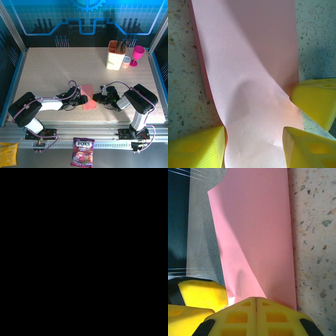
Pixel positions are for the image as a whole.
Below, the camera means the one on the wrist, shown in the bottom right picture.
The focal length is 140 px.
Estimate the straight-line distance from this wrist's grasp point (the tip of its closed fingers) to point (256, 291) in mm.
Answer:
17

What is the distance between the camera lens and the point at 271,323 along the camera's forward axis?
6.0cm

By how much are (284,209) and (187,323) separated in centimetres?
10.2

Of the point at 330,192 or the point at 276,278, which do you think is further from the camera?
the point at 276,278

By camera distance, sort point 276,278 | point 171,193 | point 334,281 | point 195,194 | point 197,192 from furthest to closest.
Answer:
1. point 171,193
2. point 195,194
3. point 197,192
4. point 276,278
5. point 334,281

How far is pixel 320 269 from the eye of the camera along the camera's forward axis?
0.067 metres

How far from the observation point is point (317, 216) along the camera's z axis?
0.069 m

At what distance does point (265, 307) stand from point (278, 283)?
0.020 m

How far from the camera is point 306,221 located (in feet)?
0.245

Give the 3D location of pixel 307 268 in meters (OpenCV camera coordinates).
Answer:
(0.030, 0.009, 0.073)

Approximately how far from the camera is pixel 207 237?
0.916 feet

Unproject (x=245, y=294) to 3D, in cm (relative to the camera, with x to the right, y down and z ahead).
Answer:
(-0.6, 3.9, 12.5)

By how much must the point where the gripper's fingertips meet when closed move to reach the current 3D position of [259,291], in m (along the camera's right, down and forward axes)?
(0.002, -0.005, 0.013)

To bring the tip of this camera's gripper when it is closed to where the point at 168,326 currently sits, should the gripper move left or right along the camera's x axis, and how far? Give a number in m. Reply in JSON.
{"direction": "left", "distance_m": 0.058}

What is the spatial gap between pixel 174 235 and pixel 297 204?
0.676 m

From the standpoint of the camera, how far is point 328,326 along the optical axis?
62 mm

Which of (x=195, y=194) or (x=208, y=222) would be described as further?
(x=195, y=194)

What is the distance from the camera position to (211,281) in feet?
0.574

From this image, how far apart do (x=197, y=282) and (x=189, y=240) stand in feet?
1.382

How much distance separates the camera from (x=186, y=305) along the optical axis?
0.524 ft

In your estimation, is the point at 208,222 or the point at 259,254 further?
the point at 208,222

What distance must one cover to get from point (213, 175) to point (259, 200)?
19.5cm

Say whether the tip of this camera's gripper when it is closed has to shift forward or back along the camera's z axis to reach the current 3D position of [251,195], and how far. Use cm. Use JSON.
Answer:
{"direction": "forward", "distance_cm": 1.9}

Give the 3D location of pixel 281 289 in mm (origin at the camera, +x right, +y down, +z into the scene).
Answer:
(19, 24, 86)

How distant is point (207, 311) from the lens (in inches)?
4.26

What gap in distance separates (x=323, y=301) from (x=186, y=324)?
9.0 centimetres

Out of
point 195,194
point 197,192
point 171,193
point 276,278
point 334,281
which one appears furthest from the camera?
point 171,193
